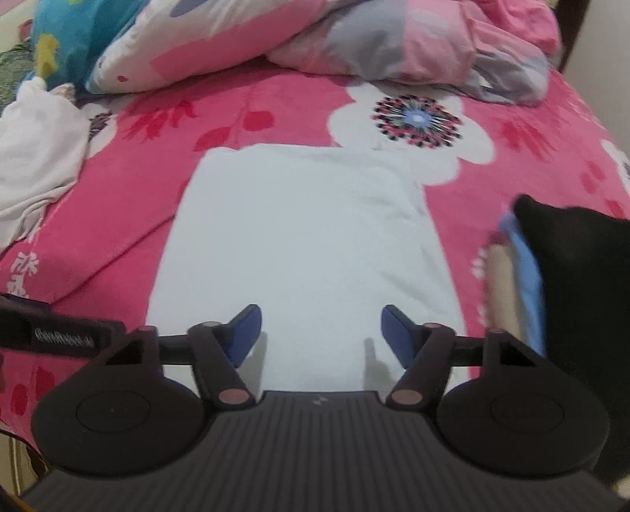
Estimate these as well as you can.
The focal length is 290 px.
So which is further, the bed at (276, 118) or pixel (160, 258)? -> bed at (276, 118)
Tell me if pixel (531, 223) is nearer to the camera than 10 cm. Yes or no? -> No.
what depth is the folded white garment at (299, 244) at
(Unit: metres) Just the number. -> 0.231
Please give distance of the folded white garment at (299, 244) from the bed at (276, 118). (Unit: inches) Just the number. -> 8.7
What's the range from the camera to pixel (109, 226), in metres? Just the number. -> 0.278
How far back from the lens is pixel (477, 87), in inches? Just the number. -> 14.9
